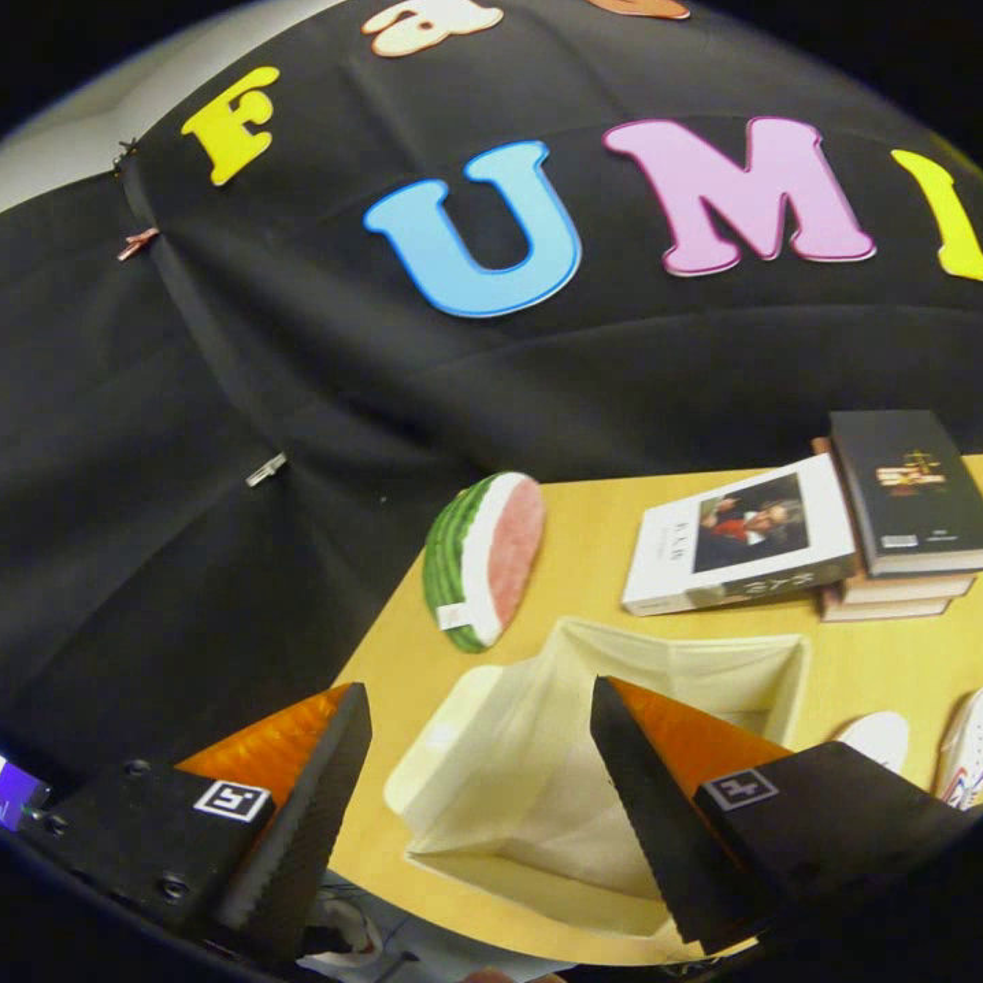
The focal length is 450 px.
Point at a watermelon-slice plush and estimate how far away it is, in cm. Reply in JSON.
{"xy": [485, 535], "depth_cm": 56.2}
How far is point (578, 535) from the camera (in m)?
0.68
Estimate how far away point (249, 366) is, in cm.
84.5
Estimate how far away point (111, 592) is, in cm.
62.0
